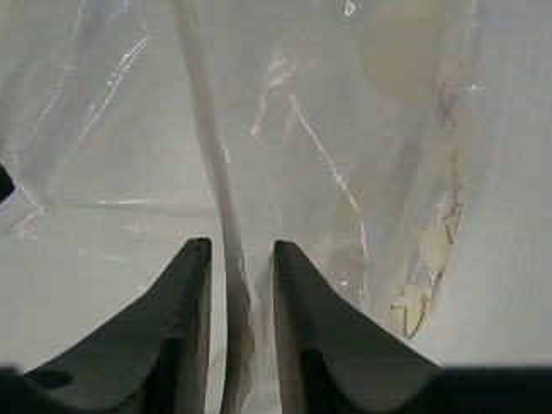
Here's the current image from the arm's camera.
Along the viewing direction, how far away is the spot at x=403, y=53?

30.3 centimeters.

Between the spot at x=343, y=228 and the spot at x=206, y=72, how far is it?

10.2 centimeters.

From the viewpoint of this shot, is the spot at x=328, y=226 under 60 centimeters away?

Yes.

